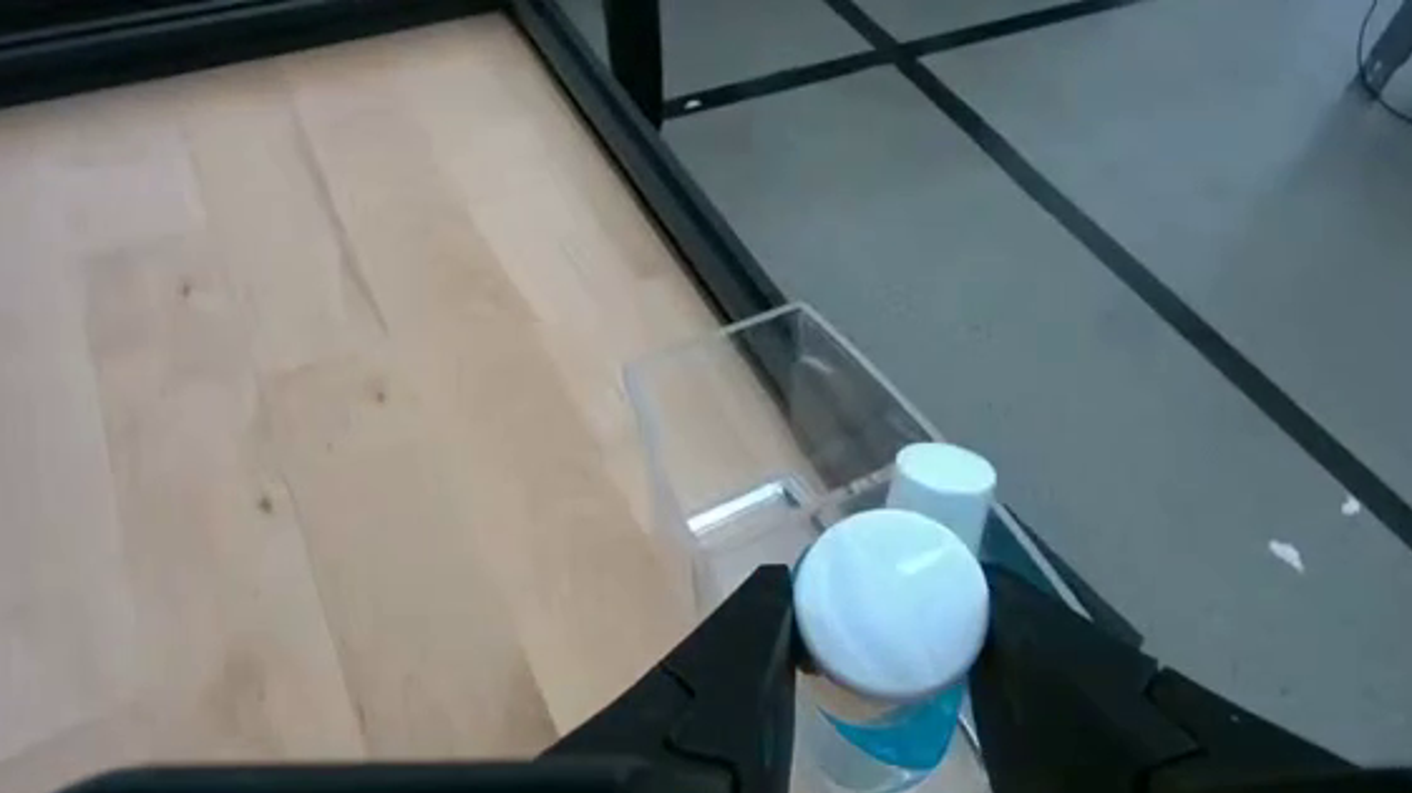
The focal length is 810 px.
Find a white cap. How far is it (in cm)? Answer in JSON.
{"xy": [892, 600], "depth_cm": 9.1}
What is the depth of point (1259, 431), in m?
1.41
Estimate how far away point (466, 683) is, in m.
0.23
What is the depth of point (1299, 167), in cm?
186.4
